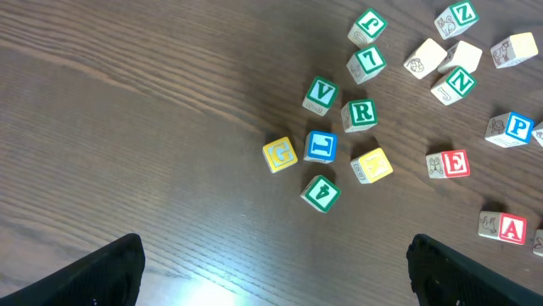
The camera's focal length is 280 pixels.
[request] To move the cube at <507, 134> onto the spot where the plain yellow block at <277, 151> is, which way and how far in camera left/right, up/down and forward/back? No need to be exact.
[reply] 268 millimeters left; 20 millimeters down; 15 millimeters back
[request] Quick one: the plain yellow block at <277, 151> narrower than 20 millimeters?
[reply] No
